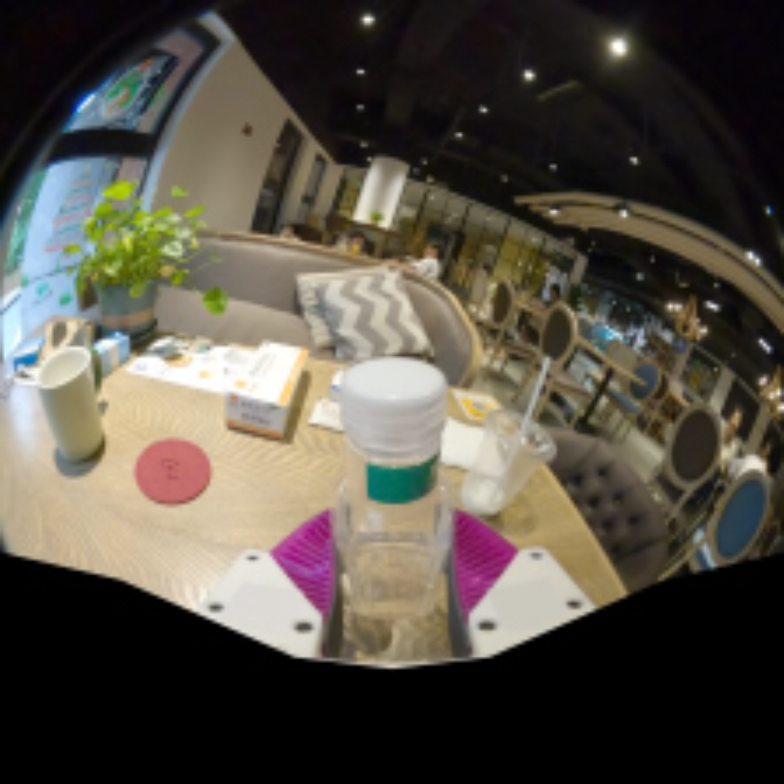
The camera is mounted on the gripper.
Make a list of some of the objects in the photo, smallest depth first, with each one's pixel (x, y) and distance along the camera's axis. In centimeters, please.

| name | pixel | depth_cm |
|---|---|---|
| red round coaster | [173, 470] | 23.8 |
| clear plastic cup | [512, 449] | 29.1 |
| white cardboard box | [260, 397] | 31.5 |
| gray tufted chair | [617, 505] | 58.9 |
| zigzag patterned pillow | [369, 316] | 115.2 |
| zigzag patterned pillow | [316, 323] | 118.1 |
| gray sofa | [257, 271] | 125.5 |

